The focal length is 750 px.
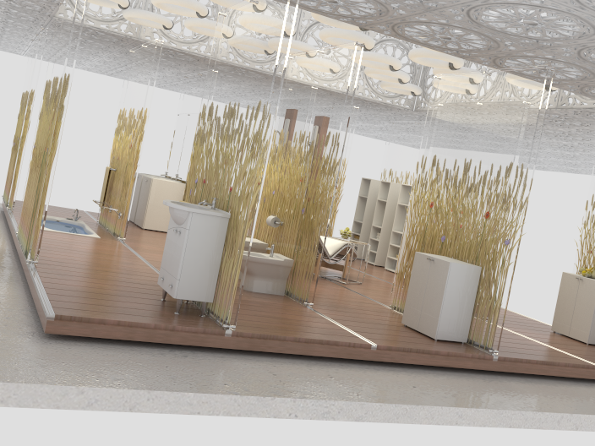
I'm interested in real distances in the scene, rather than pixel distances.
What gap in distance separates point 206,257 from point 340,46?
2.85 m

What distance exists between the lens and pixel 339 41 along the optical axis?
959cm

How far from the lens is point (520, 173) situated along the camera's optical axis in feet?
21.6

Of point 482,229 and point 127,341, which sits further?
point 482,229

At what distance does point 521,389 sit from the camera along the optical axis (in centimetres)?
620

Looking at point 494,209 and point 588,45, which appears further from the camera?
point 494,209

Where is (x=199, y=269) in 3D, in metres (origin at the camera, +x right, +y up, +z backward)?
(-0.75, -0.35, -5.79)

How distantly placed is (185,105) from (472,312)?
733 centimetres

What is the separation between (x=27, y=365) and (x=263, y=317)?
7.57 feet

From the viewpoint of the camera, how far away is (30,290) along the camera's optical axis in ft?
21.3

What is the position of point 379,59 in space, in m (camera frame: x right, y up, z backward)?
(1.11, 2.23, -10.11)

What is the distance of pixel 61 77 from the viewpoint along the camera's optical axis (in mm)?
6689

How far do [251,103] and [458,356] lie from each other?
2775mm

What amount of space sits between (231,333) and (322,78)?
10.6 feet

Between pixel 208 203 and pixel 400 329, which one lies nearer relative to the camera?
pixel 208 203

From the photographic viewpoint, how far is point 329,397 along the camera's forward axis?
4.92m

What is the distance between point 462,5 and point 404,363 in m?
2.99

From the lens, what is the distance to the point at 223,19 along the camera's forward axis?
6861 millimetres

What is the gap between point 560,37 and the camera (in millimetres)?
6174

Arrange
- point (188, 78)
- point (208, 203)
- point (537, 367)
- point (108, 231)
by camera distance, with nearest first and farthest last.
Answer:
point (208, 203) → point (537, 367) → point (108, 231) → point (188, 78)

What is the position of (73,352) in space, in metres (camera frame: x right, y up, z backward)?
(-1.42, -0.82, -4.85)

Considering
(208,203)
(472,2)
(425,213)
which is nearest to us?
(472,2)

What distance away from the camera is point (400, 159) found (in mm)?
13317
